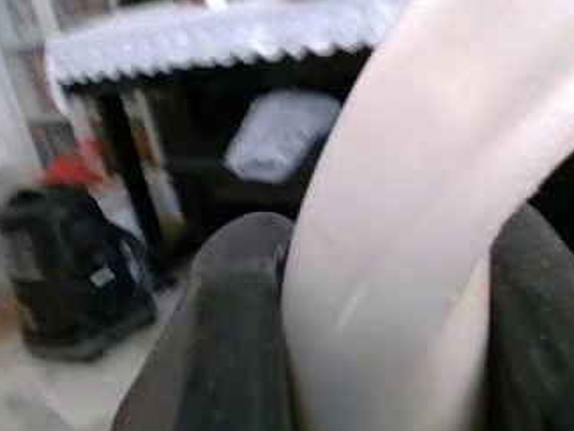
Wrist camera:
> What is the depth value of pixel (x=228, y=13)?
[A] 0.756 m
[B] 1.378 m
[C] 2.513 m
B
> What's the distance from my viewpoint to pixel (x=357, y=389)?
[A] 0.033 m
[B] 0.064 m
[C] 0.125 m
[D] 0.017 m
B
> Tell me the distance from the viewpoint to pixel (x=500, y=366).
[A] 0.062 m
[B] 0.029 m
A
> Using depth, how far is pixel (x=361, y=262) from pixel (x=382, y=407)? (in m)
0.014 m
